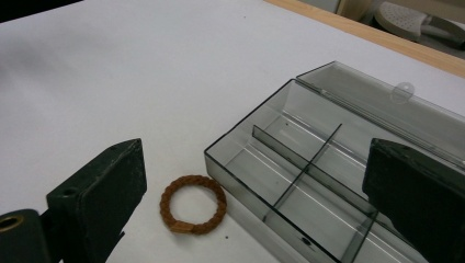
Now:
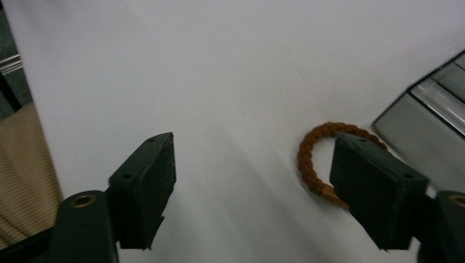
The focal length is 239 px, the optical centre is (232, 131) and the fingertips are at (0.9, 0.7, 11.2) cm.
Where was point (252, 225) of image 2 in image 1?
out of view
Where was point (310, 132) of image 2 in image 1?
[169, 185]
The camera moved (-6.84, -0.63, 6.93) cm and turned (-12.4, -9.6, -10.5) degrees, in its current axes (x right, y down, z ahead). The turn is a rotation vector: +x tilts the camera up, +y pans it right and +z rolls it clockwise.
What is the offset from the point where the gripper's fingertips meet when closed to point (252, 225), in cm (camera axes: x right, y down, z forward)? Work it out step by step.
In image 1: out of view, so can't triangulate
Depth by eye: about 12.4 cm
Right of the camera = (x - centre x) * depth / focal length = (252 - 232) * 12.4 / 239 = 1.0 cm
Down from the camera = (y - centre y) * depth / focal length = (225 - 131) * 12.4 / 239 = 4.9 cm
Offset = (right, down, depth) - fingertips = (1.0, 4.9, 12.4) - (0.9, 0.7, 11.2) = (0.1, 4.2, 1.2) cm
Would closing now pinch that exact spot? no
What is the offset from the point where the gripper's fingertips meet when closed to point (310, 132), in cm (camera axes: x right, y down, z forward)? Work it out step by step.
In image 1: (169, 185)
Lens distortion: small
Corrected for the turn = (169, 185) rotated by (12.4, 9.6, 10.5) degrees = (207, 124)
Parallax in x = 207 - 310 = -103 px
Pixels from centre = 207 - 232 = -25 px
Depth = (focal length * move right - pixels from centre * move ahead) / parallax = (239 * (-6.84) - (-25) * 6.93) / (-103) = (-1634.76 - (-173.25)) / (-103) = -1461.51 / (-103) = 14.2 cm
Right of the camera = (x - centre x) * depth / focal length = (310 - 232) * 14.2 / 239 = 4.6 cm
Down from the camera = (y - centre y) * depth / focal length = (132 - 131) * 14.2 / 239 = 0.1 cm
Offset = (right, down, depth) - fingertips = (4.6, 0.1, 14.2) - (0.9, 0.7, 11.2) = (3.7, -0.6, 3.0) cm
Would closing now pinch that exact spot? no
